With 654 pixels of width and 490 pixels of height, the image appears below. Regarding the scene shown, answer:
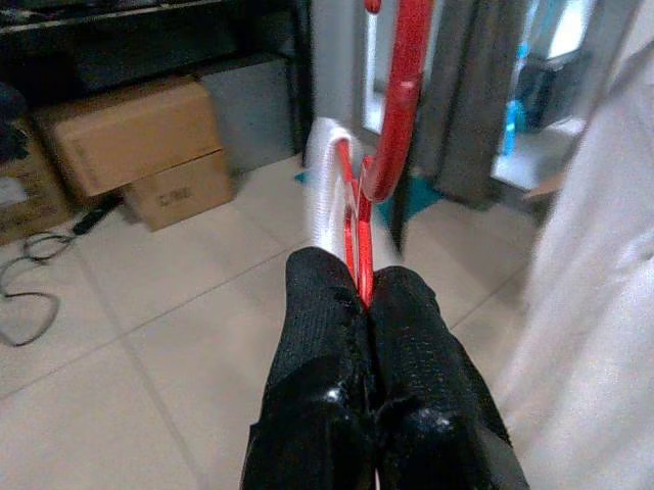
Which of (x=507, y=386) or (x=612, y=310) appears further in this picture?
(x=507, y=386)

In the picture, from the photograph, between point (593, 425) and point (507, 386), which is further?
point (507, 386)

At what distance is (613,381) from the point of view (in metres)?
0.370

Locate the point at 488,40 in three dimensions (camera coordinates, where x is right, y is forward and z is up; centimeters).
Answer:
(44.4, 113.2, 55.4)

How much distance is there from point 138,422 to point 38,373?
0.326 meters

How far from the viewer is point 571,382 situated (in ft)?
1.343

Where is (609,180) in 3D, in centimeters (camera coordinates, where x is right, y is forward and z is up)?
(26.9, 39.2, 5.7)

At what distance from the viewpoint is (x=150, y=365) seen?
1.009 meters

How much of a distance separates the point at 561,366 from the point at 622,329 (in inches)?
4.15

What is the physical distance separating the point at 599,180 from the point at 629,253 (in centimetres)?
9.6

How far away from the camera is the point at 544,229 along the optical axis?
0.517 metres

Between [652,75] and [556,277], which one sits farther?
[556,277]

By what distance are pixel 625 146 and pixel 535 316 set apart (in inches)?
9.36

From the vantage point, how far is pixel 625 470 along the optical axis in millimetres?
371

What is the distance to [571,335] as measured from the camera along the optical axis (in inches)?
16.79

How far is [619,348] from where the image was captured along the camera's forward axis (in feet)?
1.177

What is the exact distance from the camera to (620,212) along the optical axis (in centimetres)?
37.3

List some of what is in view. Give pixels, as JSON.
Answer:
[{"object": "red hanger", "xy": [394, 124]}]
